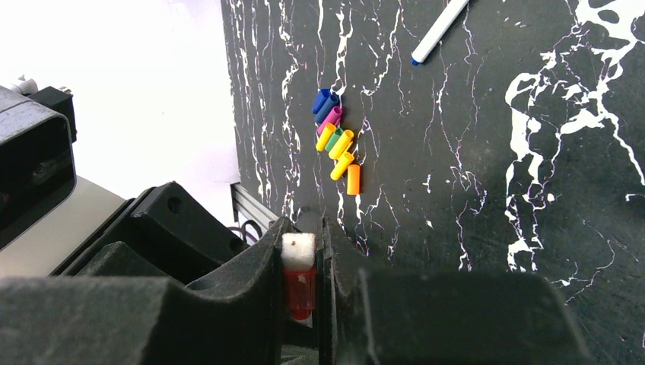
- From the camera, how far is the point at (424, 71) (centimetres)?
- ~25.1 cm.
- Range to the point at (292, 85) (centimetres)?
- ~43.5 cm.
- What is the depth value of the point at (65, 202) (centimetres)?
- ~13.2 cm.
- Give me the depth of the point at (161, 255). Report lengths in centimetres.
- ~13.8 cm.
- Estimate the distance that separates the point at (64, 70) and the point at (580, 294). Report lengths in centimetres.
- ~72.0 cm.
- How much farther from the viewer is the point at (64, 70) than the point at (351, 109) (centimetres)?
- ~20.2 cm.
